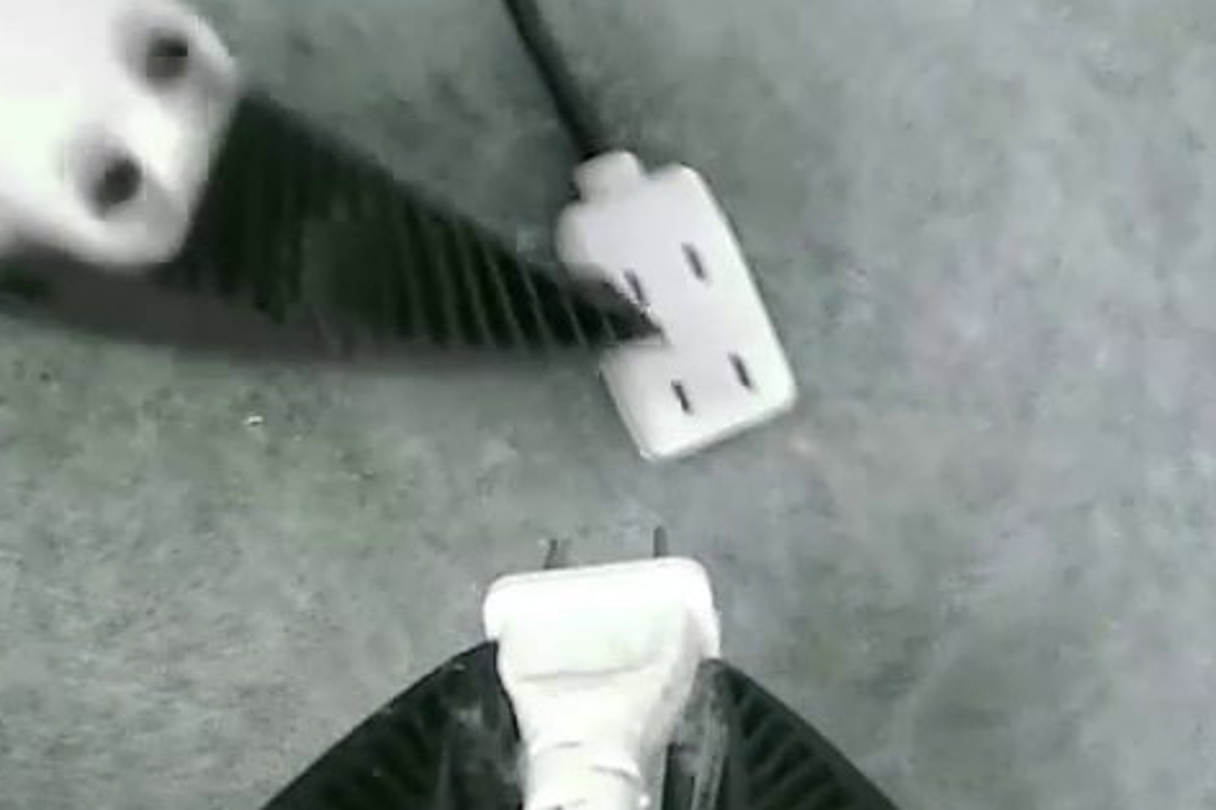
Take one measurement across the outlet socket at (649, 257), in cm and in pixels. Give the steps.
Real span ≈ 5.8 cm
Edges: (607, 156), (724, 438)
Span in pixels = √((724 - 607)² + (438 - 156)²) = 305 px
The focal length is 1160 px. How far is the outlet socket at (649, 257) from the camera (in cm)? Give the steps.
Distance from the camera = focal length × real span / span in pixels = 1160 × 5.8 / 305 = 22.1 cm
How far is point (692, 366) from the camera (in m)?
0.22
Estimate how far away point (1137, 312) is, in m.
0.26
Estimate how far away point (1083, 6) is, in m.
0.25
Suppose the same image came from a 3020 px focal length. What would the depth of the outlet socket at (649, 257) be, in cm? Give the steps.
Distance from the camera = focal length × real span / span in pixels = 3020 × 5.8 / 305 = 57.4 cm
